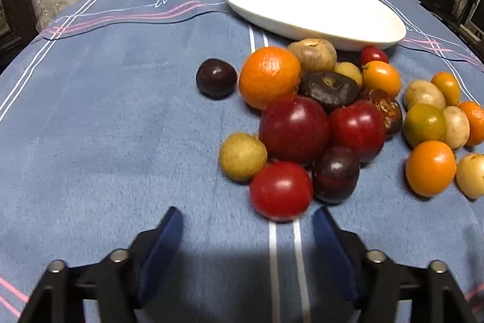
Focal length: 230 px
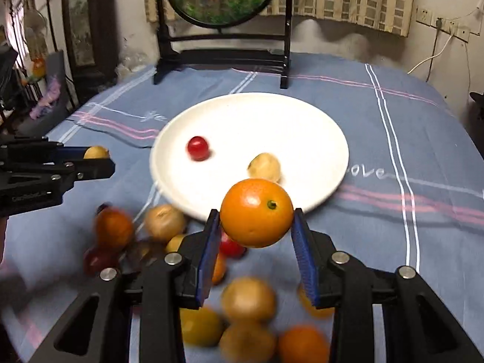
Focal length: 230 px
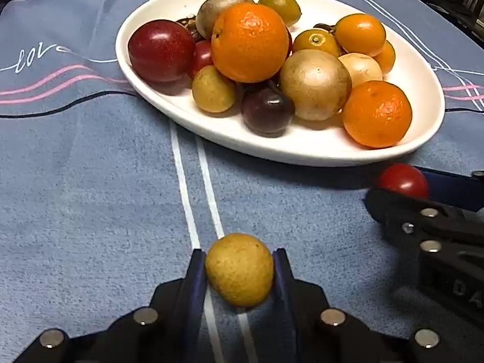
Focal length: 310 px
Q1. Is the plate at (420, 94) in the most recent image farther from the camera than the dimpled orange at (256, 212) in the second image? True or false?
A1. true

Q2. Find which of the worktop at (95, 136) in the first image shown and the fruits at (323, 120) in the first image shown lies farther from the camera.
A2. the worktop

